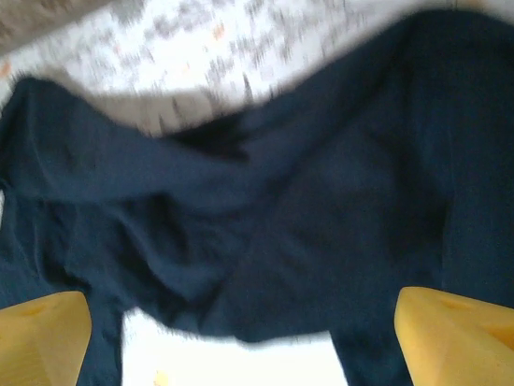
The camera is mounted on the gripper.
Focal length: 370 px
Is the navy t-shirt located at 310,207 on the left or right of the gripper as seen in the photo?
=> Right for the navy t-shirt located at 310,207.
By how much should the gripper move forward to bring its tips level with the navy t-shirt located at 310,207, in centimetres?
=> 9.2 centimetres.
